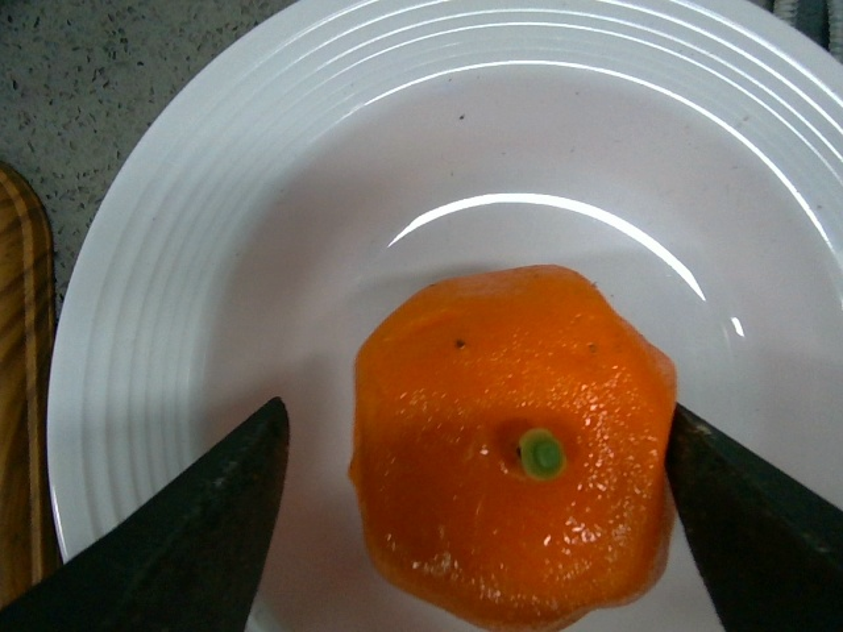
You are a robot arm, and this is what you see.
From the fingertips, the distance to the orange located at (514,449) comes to 1.5cm.
